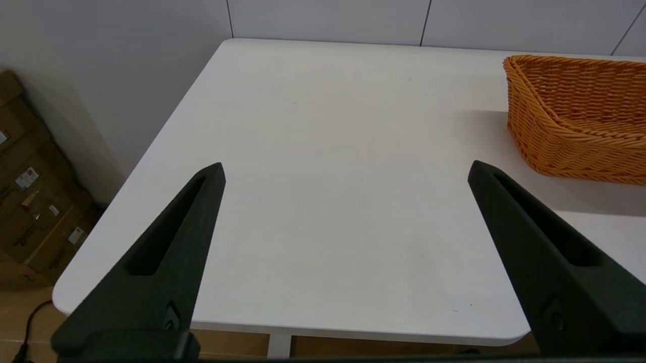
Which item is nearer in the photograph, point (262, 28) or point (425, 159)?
point (425, 159)

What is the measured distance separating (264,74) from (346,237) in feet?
1.188

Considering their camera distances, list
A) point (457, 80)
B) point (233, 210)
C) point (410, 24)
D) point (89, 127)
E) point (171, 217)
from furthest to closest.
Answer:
point (89, 127) > point (410, 24) > point (457, 80) > point (233, 210) > point (171, 217)

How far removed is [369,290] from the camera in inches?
11.33

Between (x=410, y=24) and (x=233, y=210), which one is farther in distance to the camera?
(x=410, y=24)

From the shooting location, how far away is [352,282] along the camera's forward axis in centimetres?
29.3

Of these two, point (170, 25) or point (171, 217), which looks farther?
point (170, 25)

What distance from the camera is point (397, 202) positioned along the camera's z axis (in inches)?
14.36

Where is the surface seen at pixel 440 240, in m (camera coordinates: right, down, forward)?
(0.115, 0.056, 0.331)

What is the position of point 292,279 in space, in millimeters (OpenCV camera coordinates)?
(-32, 84, 292)

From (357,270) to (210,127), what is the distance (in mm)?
288

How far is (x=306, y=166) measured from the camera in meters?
0.401

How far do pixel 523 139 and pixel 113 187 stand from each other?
1166 mm

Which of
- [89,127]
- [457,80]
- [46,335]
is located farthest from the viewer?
[46,335]

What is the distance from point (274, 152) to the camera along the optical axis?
0.418 metres

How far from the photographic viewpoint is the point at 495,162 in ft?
1.388

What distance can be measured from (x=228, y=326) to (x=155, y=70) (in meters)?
0.690

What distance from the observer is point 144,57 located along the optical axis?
0.725m

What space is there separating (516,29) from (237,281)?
723mm

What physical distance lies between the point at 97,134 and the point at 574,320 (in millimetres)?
1099

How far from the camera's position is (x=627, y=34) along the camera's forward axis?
66.8 centimetres

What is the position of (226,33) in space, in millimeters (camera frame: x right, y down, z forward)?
(-210, -318, 673)

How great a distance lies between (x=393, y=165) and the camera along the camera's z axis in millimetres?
411
